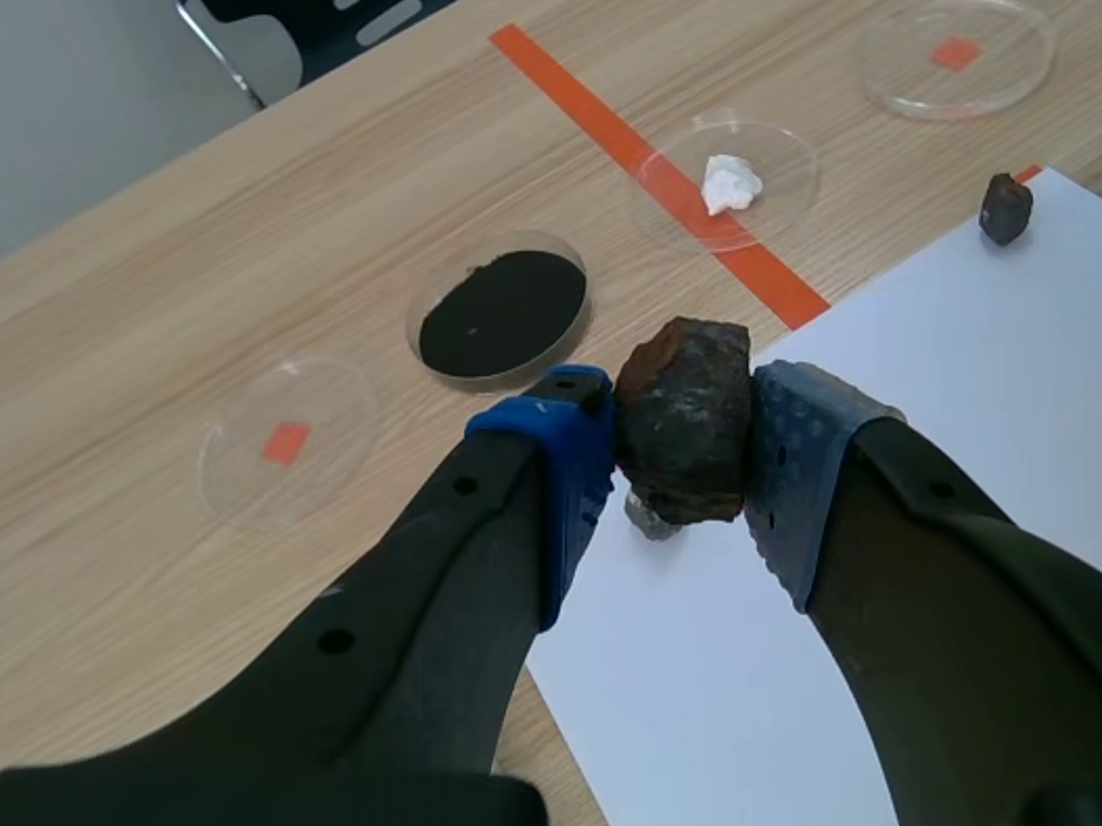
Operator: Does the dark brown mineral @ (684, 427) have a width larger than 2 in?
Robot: no
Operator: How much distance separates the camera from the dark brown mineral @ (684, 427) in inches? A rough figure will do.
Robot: approximately 5 in
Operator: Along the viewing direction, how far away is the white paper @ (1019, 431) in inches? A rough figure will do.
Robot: approximately 11 in
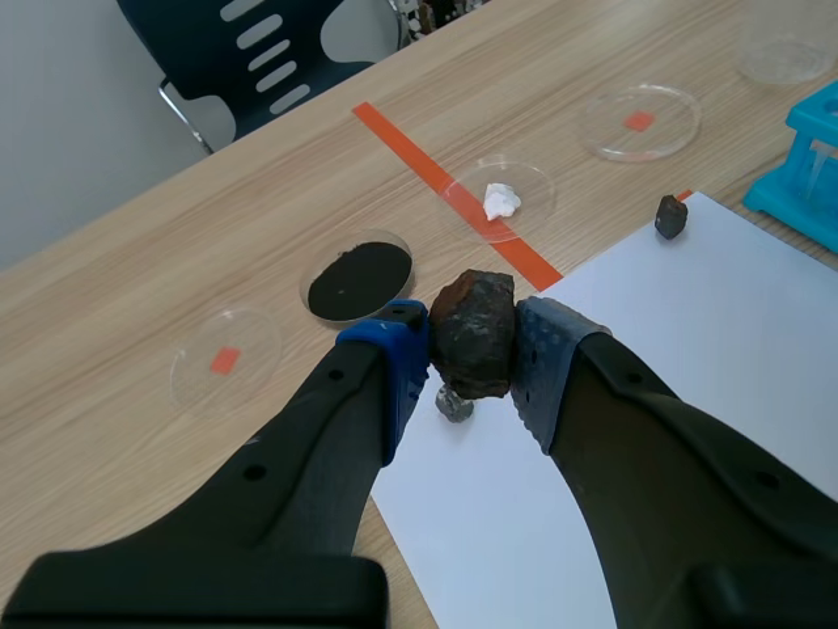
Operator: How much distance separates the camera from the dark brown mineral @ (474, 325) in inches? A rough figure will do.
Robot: approximately 5 in
